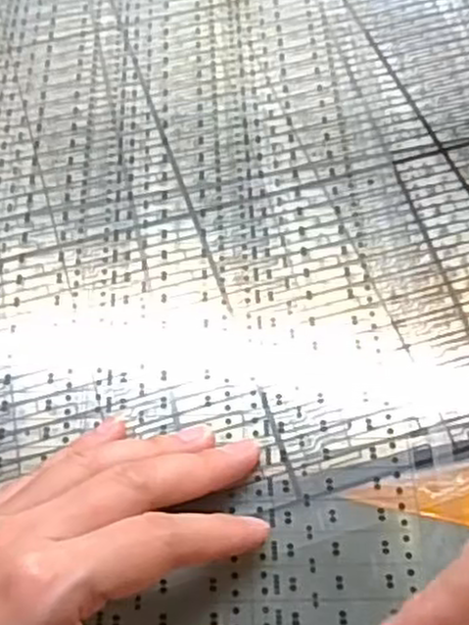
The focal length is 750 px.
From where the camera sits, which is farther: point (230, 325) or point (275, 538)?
point (230, 325)

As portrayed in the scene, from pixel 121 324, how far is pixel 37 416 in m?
0.050

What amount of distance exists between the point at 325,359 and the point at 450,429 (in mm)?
53

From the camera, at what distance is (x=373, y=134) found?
364 mm

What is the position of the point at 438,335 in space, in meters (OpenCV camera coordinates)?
(0.081, 0.009, 0.307)

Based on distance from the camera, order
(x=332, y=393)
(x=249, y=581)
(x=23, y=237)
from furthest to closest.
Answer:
(x=23, y=237) > (x=332, y=393) > (x=249, y=581)

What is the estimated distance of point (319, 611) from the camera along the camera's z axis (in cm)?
25.5

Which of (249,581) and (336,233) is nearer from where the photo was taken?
(249,581)

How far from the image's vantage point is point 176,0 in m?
0.415

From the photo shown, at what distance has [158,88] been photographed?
378 mm

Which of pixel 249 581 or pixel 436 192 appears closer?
pixel 249 581

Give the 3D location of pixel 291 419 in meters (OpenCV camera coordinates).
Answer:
(0.021, 0.040, 0.286)

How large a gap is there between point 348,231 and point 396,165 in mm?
47

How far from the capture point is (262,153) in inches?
14.05

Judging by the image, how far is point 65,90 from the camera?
0.377m

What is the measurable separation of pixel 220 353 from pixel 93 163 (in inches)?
4.63

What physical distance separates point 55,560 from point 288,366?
0.123 m

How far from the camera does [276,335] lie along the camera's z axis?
304mm

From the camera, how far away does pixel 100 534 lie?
0.222 meters

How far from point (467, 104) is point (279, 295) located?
0.149 metres

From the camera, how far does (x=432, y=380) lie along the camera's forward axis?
0.296 metres

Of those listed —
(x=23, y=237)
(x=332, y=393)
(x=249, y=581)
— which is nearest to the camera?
(x=249, y=581)

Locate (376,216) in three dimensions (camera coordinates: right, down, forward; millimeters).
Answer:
(62, -42, 337)
